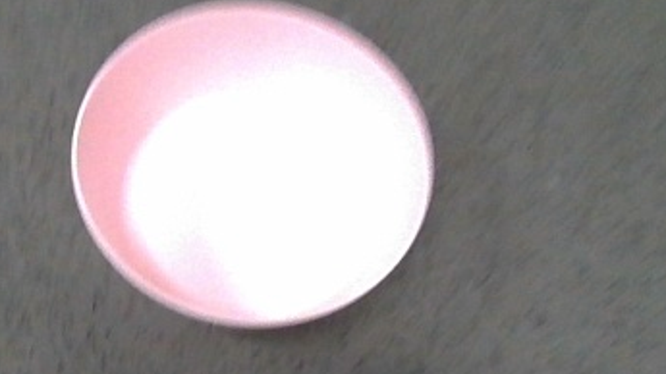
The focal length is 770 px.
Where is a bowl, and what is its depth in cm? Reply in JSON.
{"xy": [255, 147], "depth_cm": 30.4}
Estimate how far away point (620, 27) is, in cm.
35.1
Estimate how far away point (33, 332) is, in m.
0.270
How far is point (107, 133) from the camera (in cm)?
27.0
